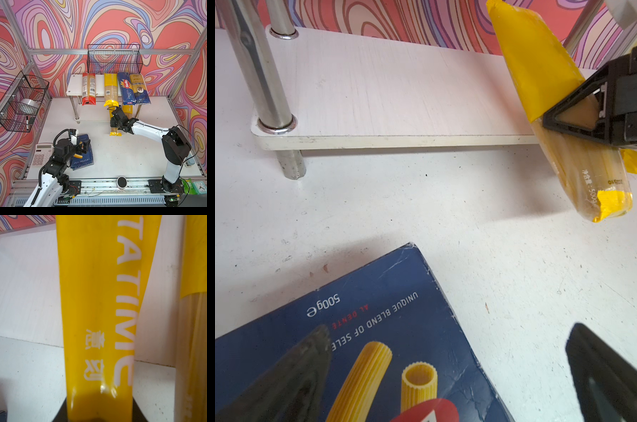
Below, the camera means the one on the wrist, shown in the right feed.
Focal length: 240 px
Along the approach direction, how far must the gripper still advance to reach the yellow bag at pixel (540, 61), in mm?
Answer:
241 millimetres
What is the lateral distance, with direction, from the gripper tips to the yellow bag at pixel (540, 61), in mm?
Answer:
106 millimetres to the right
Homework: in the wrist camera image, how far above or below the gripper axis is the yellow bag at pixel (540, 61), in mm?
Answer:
101 millimetres up
